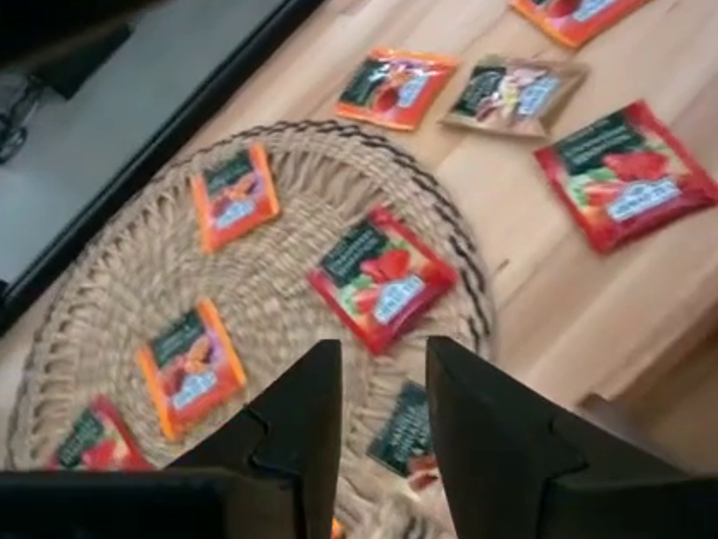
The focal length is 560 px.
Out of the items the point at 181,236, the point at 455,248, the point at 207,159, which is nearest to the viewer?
the point at 455,248

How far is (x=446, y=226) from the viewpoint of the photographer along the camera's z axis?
1.082 ft

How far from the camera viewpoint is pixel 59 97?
2.591 metres

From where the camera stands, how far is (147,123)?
2148mm

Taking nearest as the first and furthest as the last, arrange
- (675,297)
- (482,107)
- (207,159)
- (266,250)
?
(675,297)
(482,107)
(266,250)
(207,159)

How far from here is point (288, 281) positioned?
36.0 centimetres

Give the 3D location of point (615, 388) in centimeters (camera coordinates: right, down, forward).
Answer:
(9.6, 4.4, 21.2)

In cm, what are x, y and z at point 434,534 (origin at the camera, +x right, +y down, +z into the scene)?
(3.5, 12.3, 26.0)

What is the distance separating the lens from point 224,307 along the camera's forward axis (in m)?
0.372

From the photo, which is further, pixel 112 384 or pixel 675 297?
pixel 112 384

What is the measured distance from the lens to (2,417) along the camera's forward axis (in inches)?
16.99

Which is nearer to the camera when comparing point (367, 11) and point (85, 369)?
point (85, 369)

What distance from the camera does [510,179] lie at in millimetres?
331

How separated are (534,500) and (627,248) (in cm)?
25.3

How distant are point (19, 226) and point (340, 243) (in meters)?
2.336

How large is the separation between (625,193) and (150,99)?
2.264 meters

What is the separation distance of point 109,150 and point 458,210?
7.139 feet

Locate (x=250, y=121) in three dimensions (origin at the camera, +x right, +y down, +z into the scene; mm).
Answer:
(-91, -124, 463)

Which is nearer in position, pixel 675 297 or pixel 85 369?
pixel 675 297

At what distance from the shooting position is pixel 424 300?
1.005ft

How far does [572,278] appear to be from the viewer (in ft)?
0.950

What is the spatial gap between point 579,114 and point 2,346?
490 mm

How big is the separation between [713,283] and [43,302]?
1.601 ft
